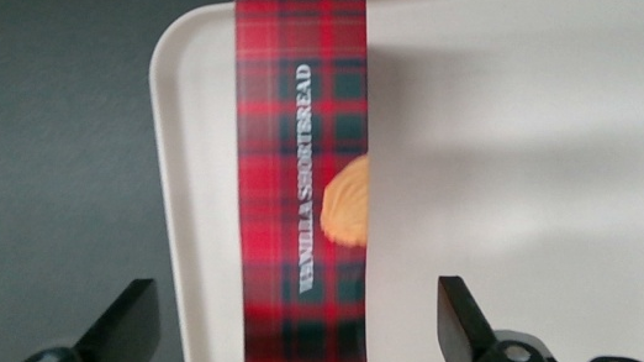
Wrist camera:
**Question:** In the gripper's frame, what is the left/right and up/down move toward the box at (x=301, y=195)? Don't guess: give 'none' if it isn't shown.
**Answer:** 0.3cm to the right, then 3.4cm up

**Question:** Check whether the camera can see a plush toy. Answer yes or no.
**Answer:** no

